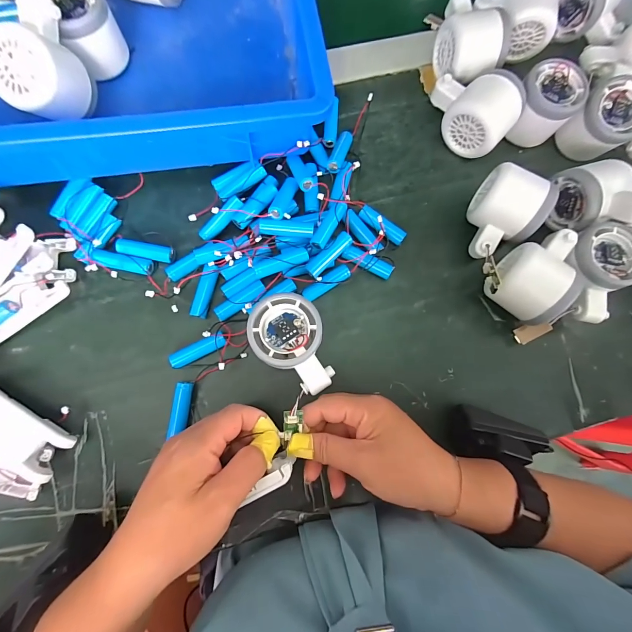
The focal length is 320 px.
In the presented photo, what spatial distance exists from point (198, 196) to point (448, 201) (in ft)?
0.83

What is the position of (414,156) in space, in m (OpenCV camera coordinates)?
(0.103, -0.168, 0.341)

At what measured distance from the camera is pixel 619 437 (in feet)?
3.05

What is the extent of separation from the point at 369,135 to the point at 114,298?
304 mm

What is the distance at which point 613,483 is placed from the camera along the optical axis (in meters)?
0.89

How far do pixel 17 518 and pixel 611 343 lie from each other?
1.815ft

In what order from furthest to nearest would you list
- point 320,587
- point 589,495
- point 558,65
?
point 558,65
point 589,495
point 320,587

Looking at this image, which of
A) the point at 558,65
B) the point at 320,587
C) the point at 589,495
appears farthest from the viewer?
the point at 558,65

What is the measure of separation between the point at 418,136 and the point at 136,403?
388mm

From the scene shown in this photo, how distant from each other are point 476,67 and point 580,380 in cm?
32.1

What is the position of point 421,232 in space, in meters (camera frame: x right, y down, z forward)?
(0.107, -0.084, 0.328)

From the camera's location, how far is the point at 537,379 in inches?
12.26

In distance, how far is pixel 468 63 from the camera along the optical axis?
31.6 cm

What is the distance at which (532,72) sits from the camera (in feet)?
1.00

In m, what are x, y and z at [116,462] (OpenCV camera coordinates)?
(-0.172, 0.126, 0.278)

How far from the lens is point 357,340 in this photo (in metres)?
0.31

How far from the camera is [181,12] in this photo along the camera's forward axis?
1.108ft

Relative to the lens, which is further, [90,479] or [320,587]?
[90,479]

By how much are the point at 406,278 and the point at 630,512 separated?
253 mm

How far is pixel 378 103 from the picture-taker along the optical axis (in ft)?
1.15

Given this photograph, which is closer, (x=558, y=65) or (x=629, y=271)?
(x=629, y=271)

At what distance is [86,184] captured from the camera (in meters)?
0.30

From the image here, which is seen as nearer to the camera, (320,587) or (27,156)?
(320,587)
